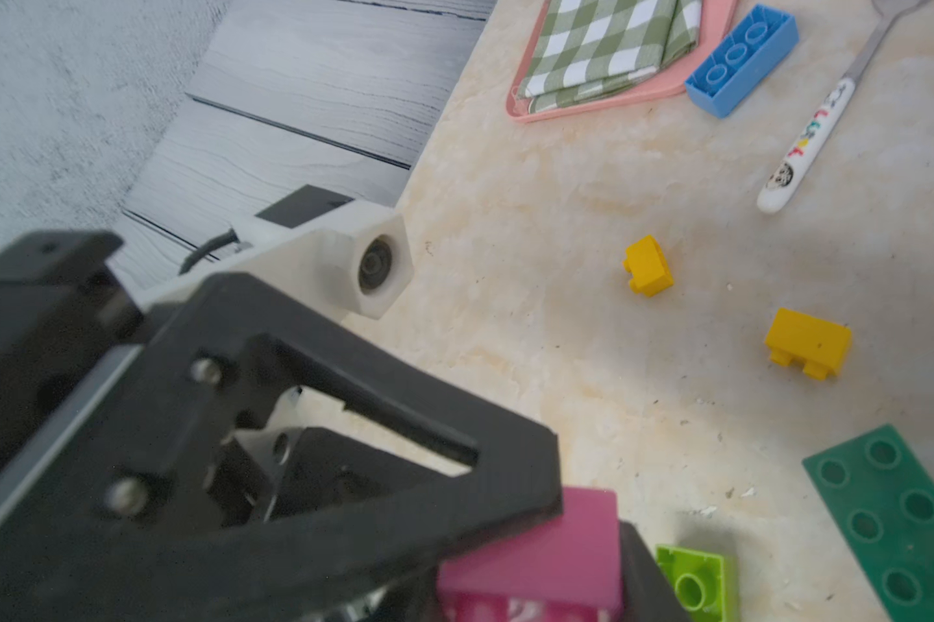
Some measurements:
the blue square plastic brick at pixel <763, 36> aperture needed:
36 mm
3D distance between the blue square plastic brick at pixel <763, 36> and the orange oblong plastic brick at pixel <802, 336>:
178 mm
